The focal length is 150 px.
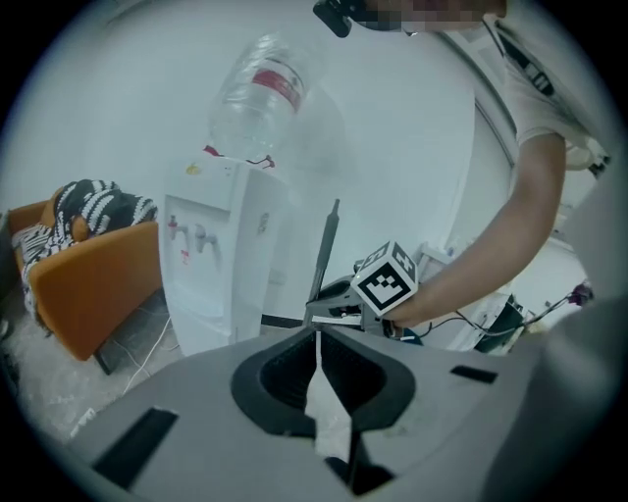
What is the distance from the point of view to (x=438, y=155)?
0.71 m

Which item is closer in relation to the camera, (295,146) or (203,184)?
(203,184)

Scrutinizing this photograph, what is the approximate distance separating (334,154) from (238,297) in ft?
2.37

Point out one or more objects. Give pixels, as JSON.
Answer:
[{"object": "bottle", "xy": [260, 94]}, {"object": "upright handle", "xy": [326, 249]}]

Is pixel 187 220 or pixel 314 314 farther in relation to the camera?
pixel 187 220

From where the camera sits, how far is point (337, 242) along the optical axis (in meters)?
0.79

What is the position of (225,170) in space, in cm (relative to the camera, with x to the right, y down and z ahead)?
(-20.4, -17.3, 27.0)

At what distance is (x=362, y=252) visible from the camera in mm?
834

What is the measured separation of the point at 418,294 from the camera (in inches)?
7.20

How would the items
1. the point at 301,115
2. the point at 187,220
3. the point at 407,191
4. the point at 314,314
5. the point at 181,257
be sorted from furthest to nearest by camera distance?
the point at 407,191, the point at 301,115, the point at 181,257, the point at 187,220, the point at 314,314

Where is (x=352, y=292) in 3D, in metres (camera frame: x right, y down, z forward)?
(0.056, 0.071, 0.235)

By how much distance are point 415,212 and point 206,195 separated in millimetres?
1017

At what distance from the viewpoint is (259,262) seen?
48.4 cm

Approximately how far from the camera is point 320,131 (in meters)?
0.60

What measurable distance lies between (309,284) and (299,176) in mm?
581

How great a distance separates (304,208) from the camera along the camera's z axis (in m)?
0.71

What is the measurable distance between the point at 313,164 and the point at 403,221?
0.61m

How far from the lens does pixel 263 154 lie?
1.237 feet
